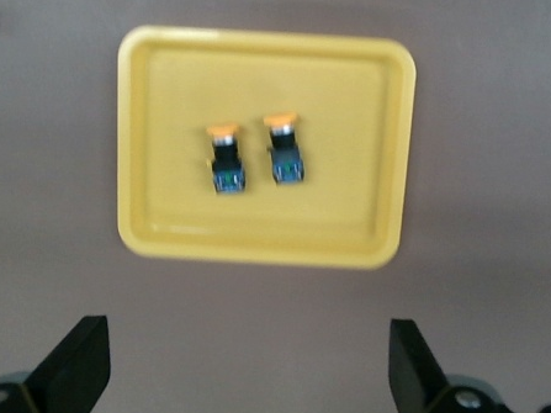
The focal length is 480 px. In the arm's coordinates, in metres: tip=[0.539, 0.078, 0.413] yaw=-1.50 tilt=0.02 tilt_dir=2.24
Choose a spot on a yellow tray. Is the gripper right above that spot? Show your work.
Yellow tray: at (189, 80)
Where the gripper would land: (279, 167)
Offset right in the image ~ -0.105 m
Offset up in the image ~ 0.100 m
Image right, in the arm's axes = (cos(yaw), sin(yaw)) = (cos(-1.50), sin(-1.50)) = (0.071, -0.997)
Image up, in the arm's axes = (-sin(yaw), cos(yaw)) = (0.997, 0.071)
Move = offset right * image right + offset up * image up = -0.105 * (0.071, -0.997) + 0.100 * (0.997, 0.071) = (0.092, 0.112) m
Target = tip + move = (0.539, 0.078) + (0.092, 0.112) = (0.631, 0.190) m
Length of the move = sqrt(0.092**2 + 0.112**2) = 0.145 m
Lined up (within 0.02 m)? 0.145 >= 0.02, so no
